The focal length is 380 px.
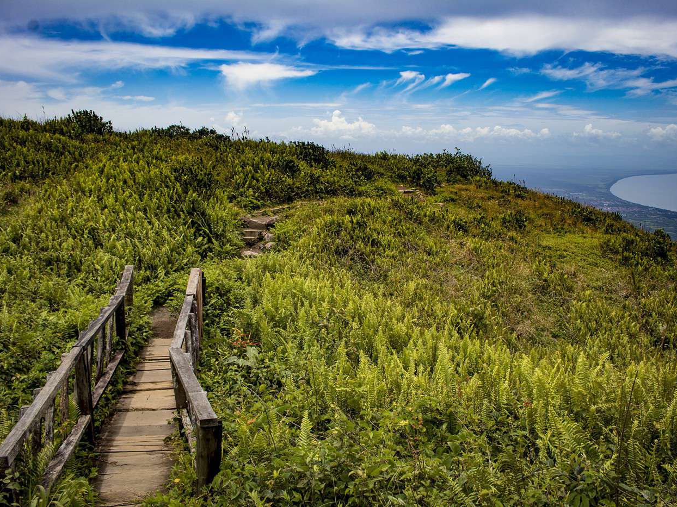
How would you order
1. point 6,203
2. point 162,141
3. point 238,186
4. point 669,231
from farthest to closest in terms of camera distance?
point 669,231 → point 162,141 → point 238,186 → point 6,203

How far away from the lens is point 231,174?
17.5 metres

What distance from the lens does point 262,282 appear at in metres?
10.4

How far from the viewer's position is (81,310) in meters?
8.11

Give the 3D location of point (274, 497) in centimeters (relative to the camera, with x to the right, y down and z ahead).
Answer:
(-56, 216, 338)

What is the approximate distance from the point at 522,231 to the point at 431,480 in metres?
15.8

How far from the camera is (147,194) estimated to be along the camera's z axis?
557 inches

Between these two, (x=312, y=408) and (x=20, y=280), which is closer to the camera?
(x=312, y=408)

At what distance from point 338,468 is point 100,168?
16096mm

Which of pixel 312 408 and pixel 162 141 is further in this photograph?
pixel 162 141

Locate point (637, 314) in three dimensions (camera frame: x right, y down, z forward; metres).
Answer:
(8.93, 1.82, 11.05)

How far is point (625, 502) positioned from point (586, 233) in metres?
17.1

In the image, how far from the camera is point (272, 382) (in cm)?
648

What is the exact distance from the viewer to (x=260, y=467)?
3642 mm

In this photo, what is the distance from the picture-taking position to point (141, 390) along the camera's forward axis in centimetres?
655

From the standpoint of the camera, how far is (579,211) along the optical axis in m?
19.4

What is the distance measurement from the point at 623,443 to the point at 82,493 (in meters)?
5.94

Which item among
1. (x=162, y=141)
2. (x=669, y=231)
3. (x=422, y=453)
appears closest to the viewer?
(x=422, y=453)

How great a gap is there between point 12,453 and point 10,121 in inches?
810

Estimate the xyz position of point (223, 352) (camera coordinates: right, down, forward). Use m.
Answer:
(-2.16, 1.88, 7.27)

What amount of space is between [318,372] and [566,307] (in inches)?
363

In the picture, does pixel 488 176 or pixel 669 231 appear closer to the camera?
pixel 488 176

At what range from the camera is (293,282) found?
9845mm
